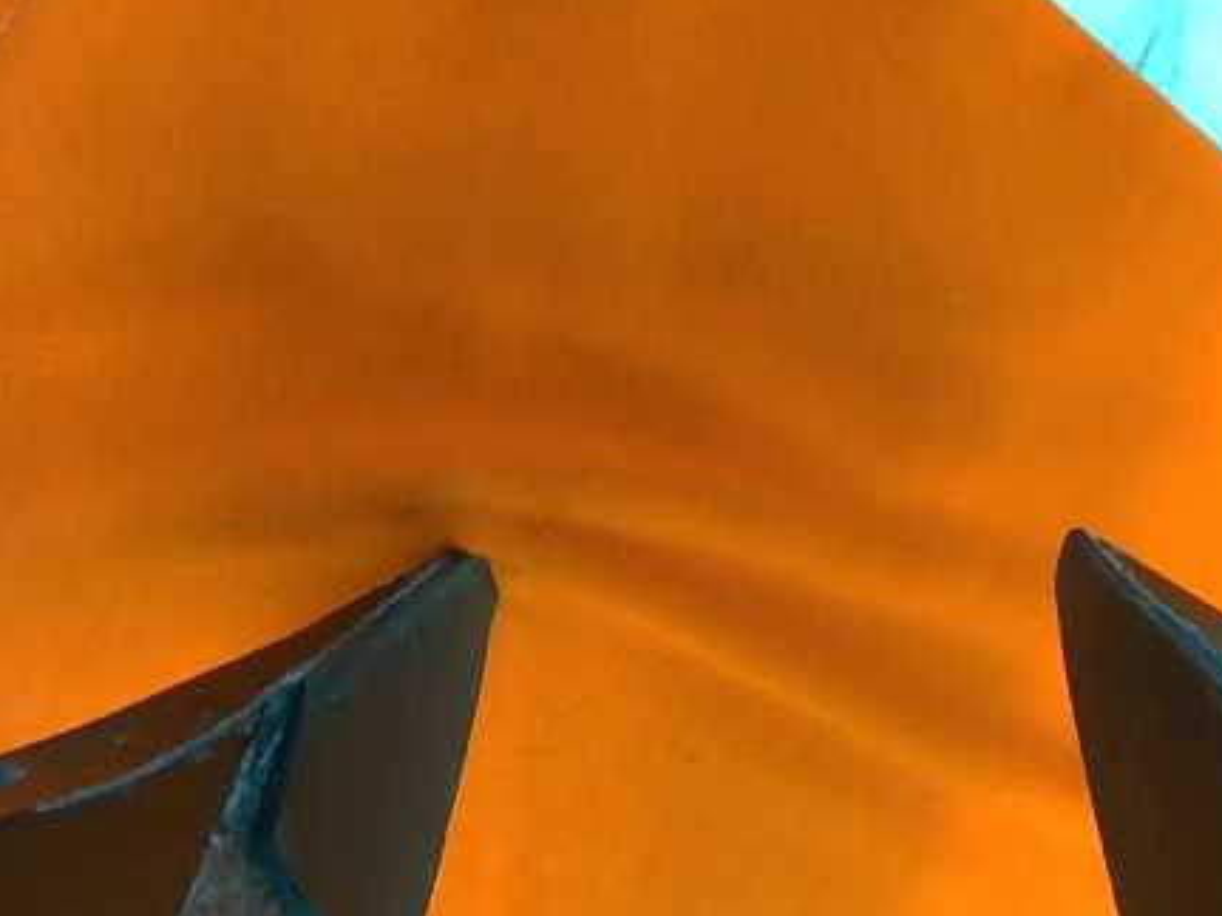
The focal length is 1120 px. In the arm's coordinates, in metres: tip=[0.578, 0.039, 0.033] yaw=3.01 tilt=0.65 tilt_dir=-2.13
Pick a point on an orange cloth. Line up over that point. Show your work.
Orange cloth: at (525, 154)
Where the gripper would land: (754, 550)
Gap right in the image ≈ -0.027 m
Gap up in the image ≈ 0.054 m
Image right, in the arm's axes = (cos(yaw), sin(yaw)) = (cos(3.01), sin(3.01)) = (-0.991, 0.131)
Image up, in the arm's axes = (-sin(yaw), cos(yaw)) = (-0.131, -0.991)
Move = gap right · image right + gap up · image up = -0.027 · (-0.991, 0.131) + 0.054 · (-0.131, -0.991) = (0.020, -0.057) m
New position = tip + move = (0.578, 0.039) + (0.020, -0.057) = (0.598, -0.018) m
Length of the move = √(0.020² + (-0.057)²) = 0.060 m
Lined up to begin with (within 0.02 m)? 0.060 ≥ 0.02, so no
